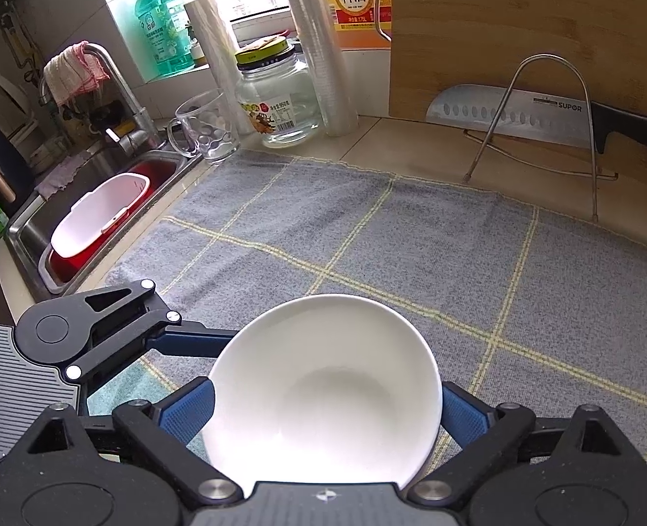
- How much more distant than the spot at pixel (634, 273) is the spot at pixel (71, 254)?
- about 234 millimetres
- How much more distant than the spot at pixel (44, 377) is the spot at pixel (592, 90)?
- about 119 millimetres
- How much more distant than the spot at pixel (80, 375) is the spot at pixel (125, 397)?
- about 153 millimetres
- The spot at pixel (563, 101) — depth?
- about 251 millimetres
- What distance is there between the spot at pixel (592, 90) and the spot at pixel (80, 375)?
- about 417 millimetres
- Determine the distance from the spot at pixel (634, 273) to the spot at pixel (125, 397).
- about 470 millimetres
